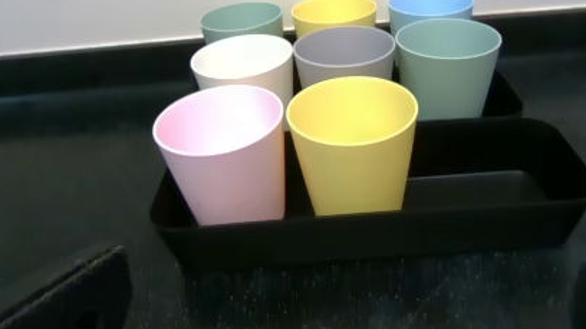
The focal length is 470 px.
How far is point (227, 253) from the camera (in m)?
0.28
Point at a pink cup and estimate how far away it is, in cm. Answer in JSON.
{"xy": [221, 154], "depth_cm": 24.0}
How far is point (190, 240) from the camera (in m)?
0.27
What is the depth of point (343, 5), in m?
0.44
